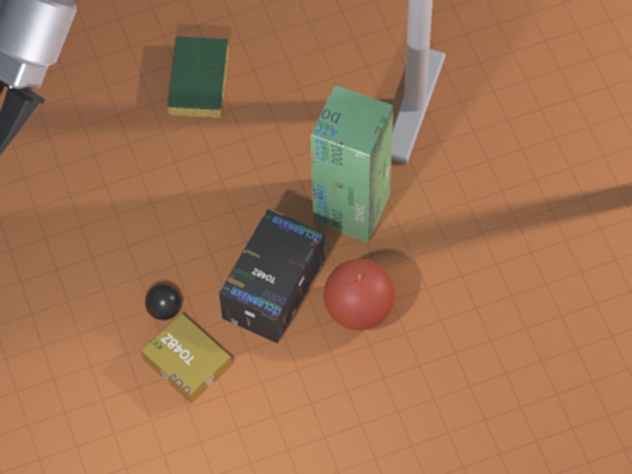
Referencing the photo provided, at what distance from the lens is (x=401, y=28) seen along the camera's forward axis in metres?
2.554

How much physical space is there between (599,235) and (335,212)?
0.317 m

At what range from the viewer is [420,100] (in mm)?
2463

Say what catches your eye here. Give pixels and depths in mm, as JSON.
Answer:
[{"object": "sponge", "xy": [197, 76], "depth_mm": 2497}]

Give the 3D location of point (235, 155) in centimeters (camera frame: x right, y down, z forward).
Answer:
(-9.8, -9.9, 247.3)

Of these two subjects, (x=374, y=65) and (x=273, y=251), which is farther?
(x=374, y=65)

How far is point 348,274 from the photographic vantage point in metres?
2.315

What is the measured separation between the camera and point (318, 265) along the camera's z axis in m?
2.386

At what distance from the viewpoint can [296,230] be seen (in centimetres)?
234.5

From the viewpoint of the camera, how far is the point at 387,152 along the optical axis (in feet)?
7.642

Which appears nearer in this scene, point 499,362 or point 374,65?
point 499,362

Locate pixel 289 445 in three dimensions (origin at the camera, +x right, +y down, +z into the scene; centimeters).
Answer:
(-2.9, 23.5, 229.9)

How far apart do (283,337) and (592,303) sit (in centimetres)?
36.2

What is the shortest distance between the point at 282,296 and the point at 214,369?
114 millimetres

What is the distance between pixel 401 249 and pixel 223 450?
32.6 cm

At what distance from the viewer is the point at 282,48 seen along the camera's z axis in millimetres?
2542

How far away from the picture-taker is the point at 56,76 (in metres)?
2.528

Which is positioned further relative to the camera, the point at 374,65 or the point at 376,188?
the point at 374,65
